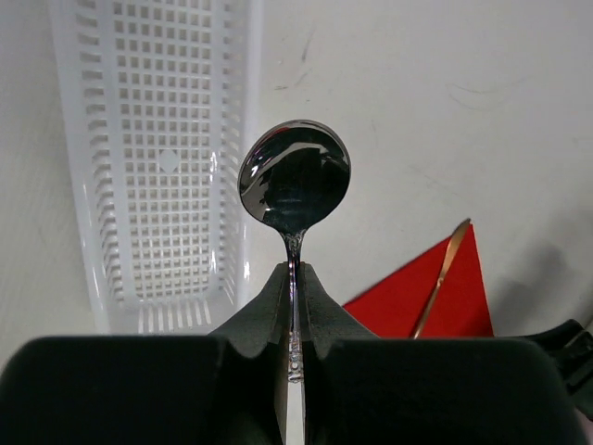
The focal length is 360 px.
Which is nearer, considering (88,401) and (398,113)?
(88,401)

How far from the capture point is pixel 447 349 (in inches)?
1.29

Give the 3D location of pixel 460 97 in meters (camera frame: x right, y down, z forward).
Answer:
(0.151, -0.111, 0.320)

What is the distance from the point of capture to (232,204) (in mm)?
276

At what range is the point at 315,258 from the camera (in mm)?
334

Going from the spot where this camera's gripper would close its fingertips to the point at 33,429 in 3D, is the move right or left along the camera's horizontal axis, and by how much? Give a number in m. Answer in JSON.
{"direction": "left", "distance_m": 0.019}

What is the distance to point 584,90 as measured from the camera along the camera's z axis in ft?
1.193

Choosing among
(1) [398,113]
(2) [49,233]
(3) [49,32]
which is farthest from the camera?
(1) [398,113]

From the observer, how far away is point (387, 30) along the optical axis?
27.7 cm

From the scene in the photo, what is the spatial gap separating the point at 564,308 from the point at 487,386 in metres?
0.624

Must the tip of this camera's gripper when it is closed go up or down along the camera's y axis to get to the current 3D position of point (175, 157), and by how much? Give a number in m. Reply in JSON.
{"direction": "up", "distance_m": 0.063}

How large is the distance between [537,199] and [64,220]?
1.522 feet

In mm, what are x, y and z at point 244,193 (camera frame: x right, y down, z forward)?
(-15, -10, 121)

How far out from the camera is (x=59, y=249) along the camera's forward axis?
0.866 feet

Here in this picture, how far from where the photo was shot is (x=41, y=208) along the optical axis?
9.85 inches

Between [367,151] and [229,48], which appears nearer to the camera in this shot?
[229,48]

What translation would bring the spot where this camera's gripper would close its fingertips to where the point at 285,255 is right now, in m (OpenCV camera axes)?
(-0.003, 0.011, 0.173)

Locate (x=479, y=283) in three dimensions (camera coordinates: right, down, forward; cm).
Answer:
(22.6, 7.1, 42.8)

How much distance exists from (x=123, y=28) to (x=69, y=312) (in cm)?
21.3

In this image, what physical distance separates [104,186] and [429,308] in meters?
0.352

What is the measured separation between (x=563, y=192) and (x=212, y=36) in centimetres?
41.8

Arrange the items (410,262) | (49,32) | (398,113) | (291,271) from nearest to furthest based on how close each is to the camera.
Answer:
(291,271) → (49,32) → (398,113) → (410,262)

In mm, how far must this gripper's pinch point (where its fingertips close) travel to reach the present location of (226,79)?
149

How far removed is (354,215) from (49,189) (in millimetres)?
236

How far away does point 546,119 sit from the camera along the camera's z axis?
0.362 meters

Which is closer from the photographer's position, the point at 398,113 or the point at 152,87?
the point at 152,87

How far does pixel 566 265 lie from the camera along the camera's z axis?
0.471 metres
